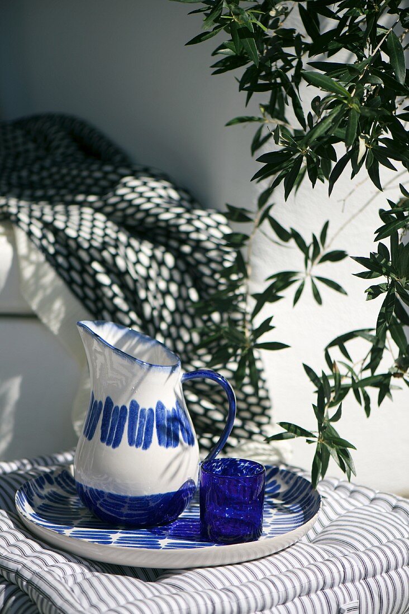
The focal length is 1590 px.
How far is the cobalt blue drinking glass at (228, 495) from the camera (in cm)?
175.4
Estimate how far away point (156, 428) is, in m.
1.775
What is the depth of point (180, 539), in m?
1.774
